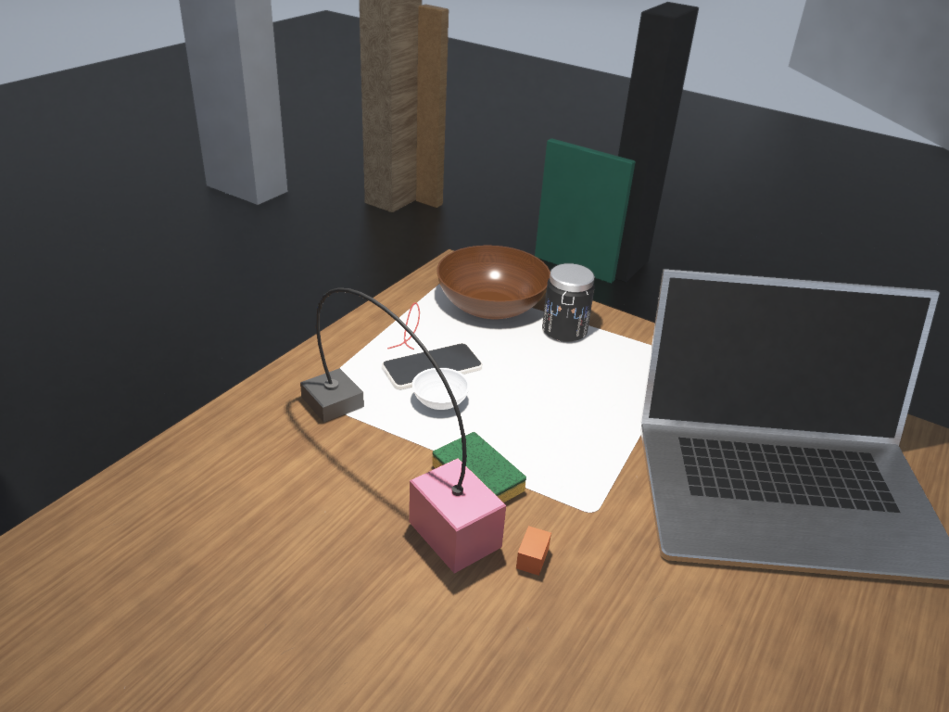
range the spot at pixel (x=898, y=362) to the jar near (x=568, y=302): 469 mm
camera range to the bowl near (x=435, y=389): 1176 mm
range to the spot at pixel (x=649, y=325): 1362 mm
